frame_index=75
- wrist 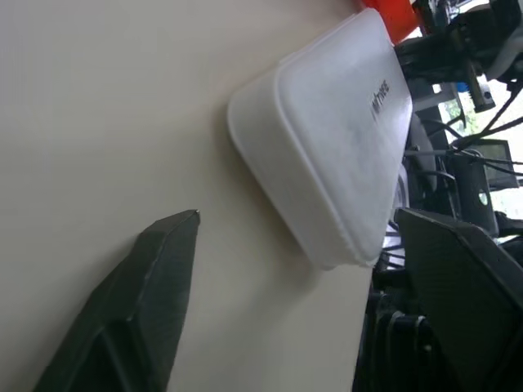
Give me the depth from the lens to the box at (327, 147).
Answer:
112 mm.
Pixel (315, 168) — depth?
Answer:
107 mm.
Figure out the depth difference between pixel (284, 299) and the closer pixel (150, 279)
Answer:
63 mm.
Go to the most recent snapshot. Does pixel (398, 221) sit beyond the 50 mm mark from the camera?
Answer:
Yes.
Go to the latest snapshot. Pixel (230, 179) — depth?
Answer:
117 mm.
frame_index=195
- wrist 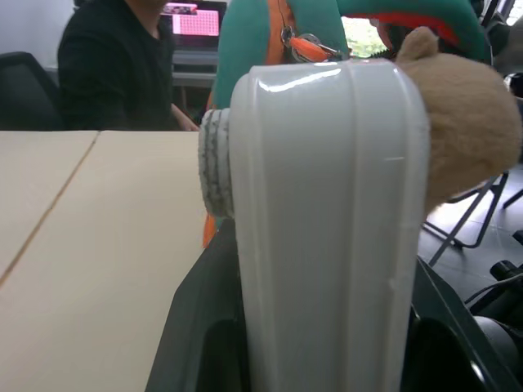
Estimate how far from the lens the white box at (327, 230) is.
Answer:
58 mm.
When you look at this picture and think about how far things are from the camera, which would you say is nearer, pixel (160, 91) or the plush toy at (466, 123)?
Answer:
The plush toy at (466, 123).
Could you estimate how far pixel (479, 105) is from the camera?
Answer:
65 mm.
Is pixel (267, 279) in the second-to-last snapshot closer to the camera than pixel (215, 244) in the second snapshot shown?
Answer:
No.
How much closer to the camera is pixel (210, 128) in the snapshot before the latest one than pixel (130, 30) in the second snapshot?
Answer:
706 mm.
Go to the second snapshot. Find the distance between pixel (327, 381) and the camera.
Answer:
62 mm.
